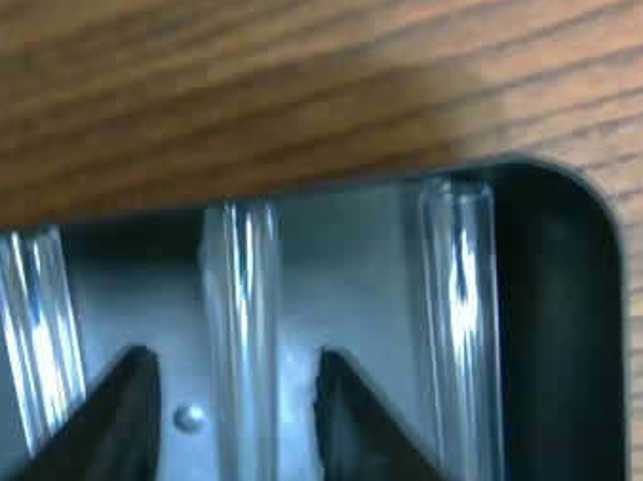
Along the viewing direction, how far away is the black tray at pixel (560, 341) (cm)? Answer in JSON.
Answer:
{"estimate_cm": 13.8}
how far left-right is the black tray at pixel (560, 341) relative to the hand
[cm] Answer in JSON. Count right as positive.
Answer:
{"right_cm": 6.9}
